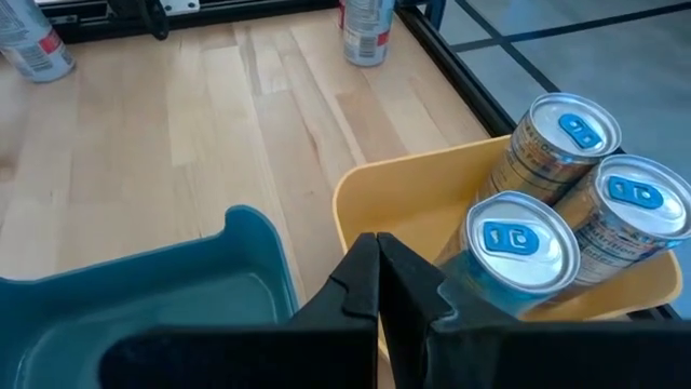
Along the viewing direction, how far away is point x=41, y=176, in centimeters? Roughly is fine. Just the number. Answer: 34
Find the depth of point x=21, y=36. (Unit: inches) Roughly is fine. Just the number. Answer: 14
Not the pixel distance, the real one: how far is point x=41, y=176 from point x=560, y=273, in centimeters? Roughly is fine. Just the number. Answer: 43
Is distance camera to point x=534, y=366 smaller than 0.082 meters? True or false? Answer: True.
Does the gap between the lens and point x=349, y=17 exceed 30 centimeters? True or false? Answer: True.
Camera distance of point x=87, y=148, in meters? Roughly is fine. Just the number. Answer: 0.36
